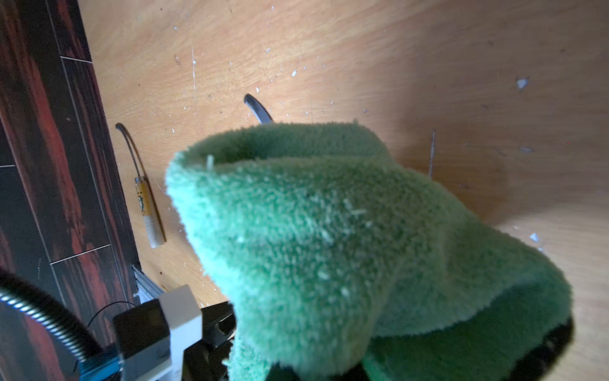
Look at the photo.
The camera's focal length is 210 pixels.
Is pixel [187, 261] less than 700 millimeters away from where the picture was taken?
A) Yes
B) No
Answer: A
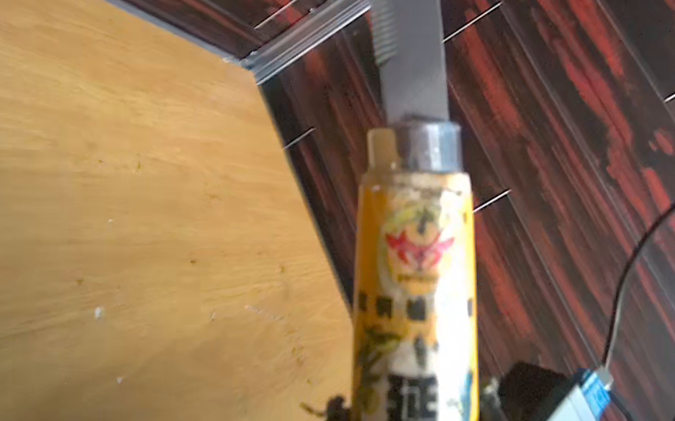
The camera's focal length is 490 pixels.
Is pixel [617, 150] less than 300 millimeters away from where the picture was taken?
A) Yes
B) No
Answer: B
